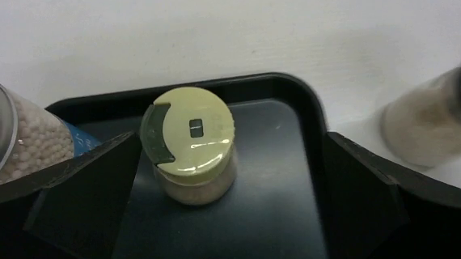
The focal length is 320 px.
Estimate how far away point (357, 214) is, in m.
0.106
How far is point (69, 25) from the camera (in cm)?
30.8
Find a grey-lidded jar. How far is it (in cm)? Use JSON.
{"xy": [451, 116], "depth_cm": 19.2}
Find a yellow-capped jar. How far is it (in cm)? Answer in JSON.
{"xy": [187, 129], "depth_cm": 16.1}
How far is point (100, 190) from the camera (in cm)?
11.0
